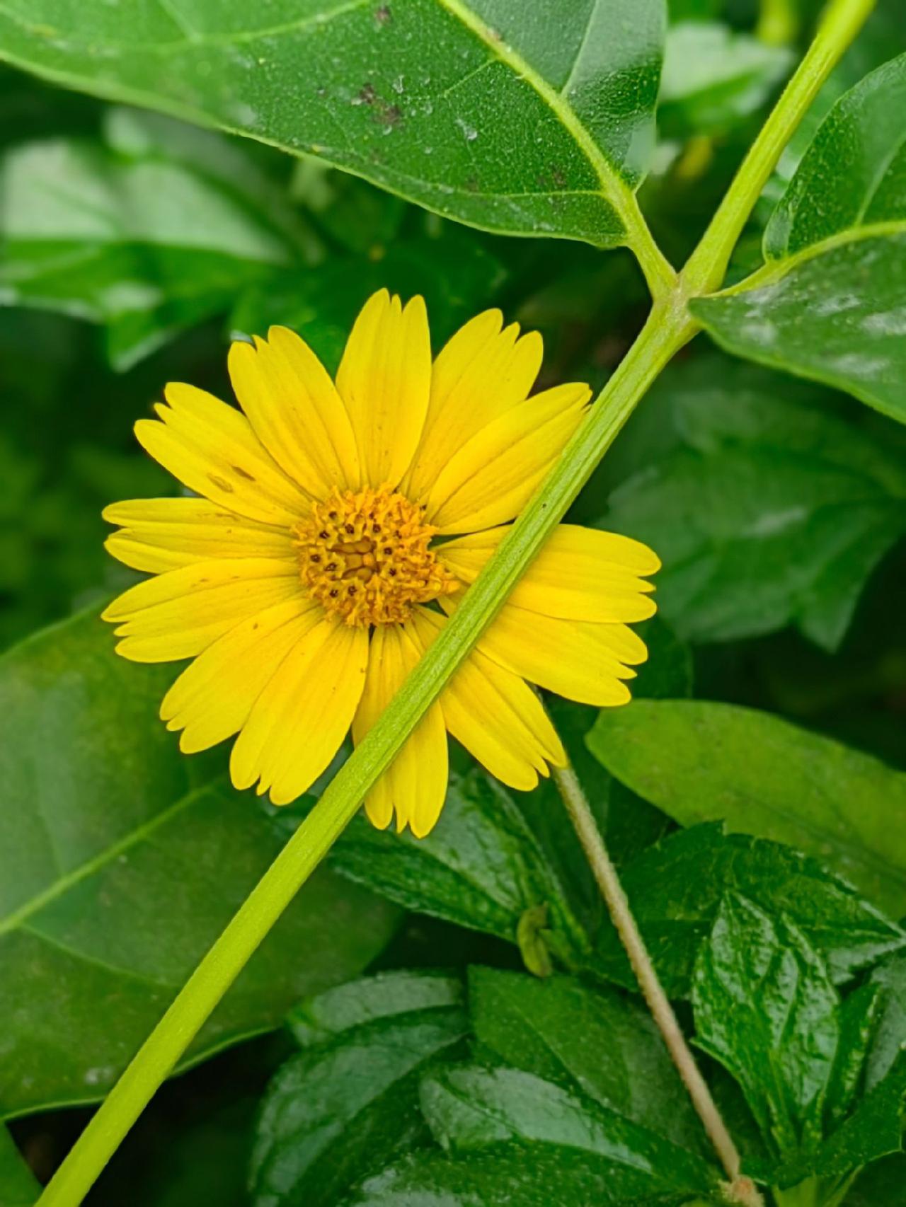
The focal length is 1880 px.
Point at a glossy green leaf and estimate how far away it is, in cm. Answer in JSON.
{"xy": [461, 864], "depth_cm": 9.9}
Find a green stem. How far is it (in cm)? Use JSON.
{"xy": [461, 625], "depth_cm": 8.6}
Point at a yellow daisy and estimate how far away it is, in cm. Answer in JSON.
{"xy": [370, 555], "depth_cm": 9.3}
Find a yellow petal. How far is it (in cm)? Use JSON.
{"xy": [570, 572], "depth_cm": 8.9}
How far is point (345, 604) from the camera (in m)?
0.095
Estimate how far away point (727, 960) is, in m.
0.091
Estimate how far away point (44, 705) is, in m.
0.105
